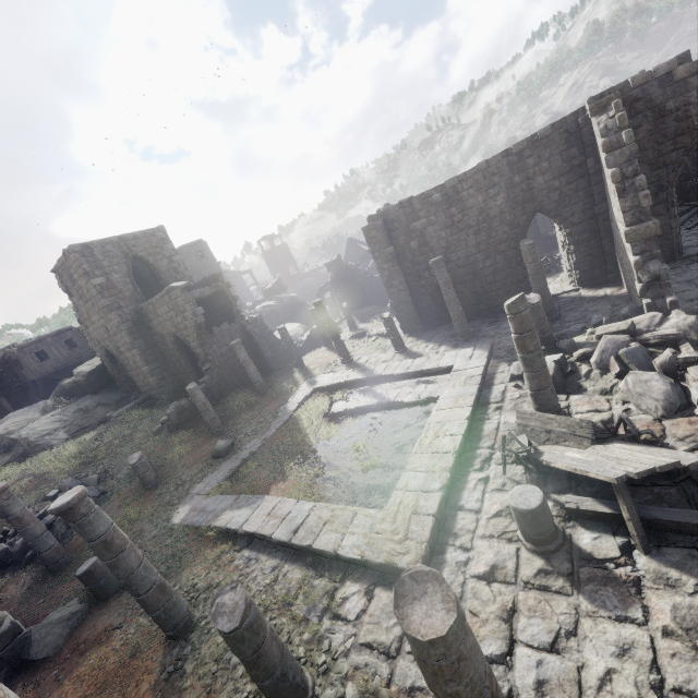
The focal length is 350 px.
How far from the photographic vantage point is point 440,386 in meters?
13.6

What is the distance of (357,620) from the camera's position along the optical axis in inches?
247

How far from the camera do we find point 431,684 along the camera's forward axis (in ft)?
8.97

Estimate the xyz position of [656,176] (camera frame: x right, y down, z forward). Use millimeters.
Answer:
(11415, -6427, 12977)

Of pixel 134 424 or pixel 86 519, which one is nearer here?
pixel 86 519

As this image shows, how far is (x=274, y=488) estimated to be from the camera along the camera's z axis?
1153cm

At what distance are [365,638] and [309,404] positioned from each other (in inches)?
426

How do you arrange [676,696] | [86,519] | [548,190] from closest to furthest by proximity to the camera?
[676,696]
[86,519]
[548,190]

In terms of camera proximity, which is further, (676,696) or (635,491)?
(635,491)

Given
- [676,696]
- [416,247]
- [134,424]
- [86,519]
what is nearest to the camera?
[676,696]

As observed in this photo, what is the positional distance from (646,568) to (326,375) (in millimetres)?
14475

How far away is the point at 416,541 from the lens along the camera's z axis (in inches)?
269

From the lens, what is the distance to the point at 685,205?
1817 cm

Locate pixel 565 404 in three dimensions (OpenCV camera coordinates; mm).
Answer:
(5646, 1436, 9102)

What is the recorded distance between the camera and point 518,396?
33.7 feet

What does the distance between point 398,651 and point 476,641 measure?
12.0ft

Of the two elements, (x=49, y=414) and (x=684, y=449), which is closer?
(x=684, y=449)

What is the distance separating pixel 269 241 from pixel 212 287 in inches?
1666

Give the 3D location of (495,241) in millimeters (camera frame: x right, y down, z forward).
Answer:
(6922, -5069, 16469)

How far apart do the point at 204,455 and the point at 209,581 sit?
23.6 feet

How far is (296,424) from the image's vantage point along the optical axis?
15.4 m

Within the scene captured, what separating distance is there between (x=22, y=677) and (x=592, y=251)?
22.2 meters

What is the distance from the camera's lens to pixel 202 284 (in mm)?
22359
